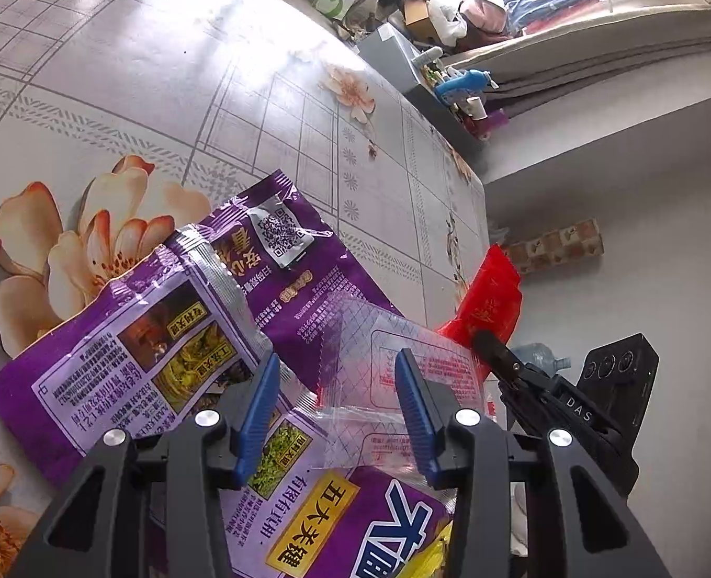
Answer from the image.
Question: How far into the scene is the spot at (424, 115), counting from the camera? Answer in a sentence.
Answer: The spot at (424, 115) has a depth from the camera of 91.7 cm.

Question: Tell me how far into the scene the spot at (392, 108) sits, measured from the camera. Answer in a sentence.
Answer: The range from the camera to the spot at (392, 108) is 31.2 cm.

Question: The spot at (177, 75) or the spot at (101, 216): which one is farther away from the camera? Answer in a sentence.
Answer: Ranking the spot at (177, 75) and the spot at (101, 216) by depth, the farther comes out as the spot at (177, 75).

